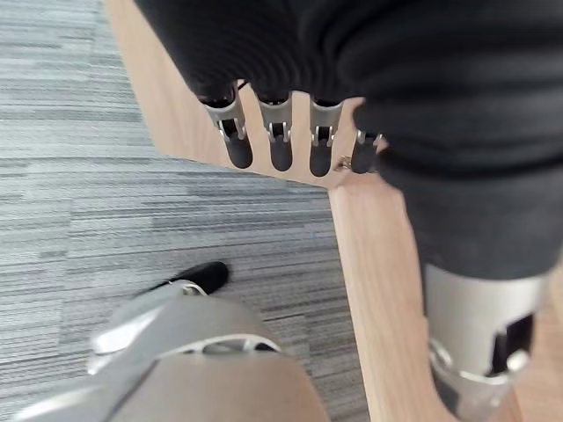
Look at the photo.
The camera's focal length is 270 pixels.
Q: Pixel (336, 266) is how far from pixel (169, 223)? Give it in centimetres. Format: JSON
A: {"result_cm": 39.8}
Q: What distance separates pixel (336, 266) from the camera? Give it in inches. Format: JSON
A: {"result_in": 26.7}
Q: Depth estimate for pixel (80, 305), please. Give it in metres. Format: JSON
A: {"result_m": 0.508}
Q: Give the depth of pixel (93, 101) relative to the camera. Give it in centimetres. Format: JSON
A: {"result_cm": 65.0}
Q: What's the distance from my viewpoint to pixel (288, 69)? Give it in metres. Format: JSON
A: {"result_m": 0.071}
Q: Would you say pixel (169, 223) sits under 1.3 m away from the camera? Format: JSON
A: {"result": true}
